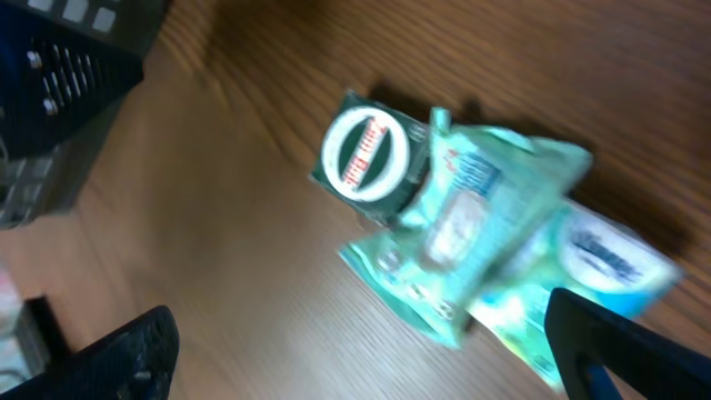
Query: Suppose the robot picks up the green pack at (369, 170), then the teal pack at (504, 173). Which way does its hand move between the picks, right or left?
Result: Right.
Query: If the arm must stay on the far side of the green pack at (369, 170) from the teal pack at (504, 173), which side of the green pack at (369, 170) should it be on, left or right?
Result: Left.
